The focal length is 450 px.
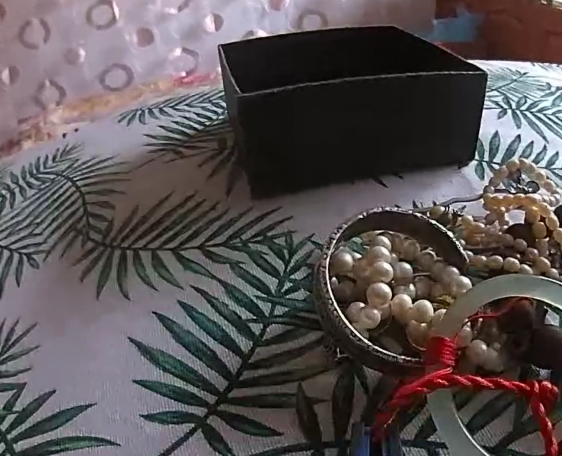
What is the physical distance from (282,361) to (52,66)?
7.036ft

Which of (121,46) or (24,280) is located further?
(121,46)

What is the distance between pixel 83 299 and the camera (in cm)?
18.7

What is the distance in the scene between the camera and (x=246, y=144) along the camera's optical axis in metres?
0.206

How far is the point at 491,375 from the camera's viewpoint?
0.127 meters

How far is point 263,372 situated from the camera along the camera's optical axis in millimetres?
144

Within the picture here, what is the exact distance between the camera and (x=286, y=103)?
197 millimetres

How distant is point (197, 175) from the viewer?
25.9 cm

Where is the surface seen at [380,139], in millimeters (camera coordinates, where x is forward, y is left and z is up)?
(218, -48, 45)

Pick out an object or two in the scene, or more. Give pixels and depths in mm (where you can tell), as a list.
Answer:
- leaf-print cloth (86,385): 149 mm
- open black box (355,107): 205 mm
- pale jade bangle (544,385)
- red cord (488,382)

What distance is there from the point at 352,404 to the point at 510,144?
0.210 m

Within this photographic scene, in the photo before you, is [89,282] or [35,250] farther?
[35,250]

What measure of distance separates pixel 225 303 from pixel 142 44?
2033mm

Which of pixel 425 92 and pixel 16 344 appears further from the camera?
pixel 425 92

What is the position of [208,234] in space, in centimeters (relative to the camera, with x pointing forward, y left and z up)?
(21.0, 3.4, -0.2)

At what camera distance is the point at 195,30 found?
1916mm

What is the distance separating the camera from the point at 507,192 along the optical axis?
18.2 cm

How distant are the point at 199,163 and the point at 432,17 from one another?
2.243 m
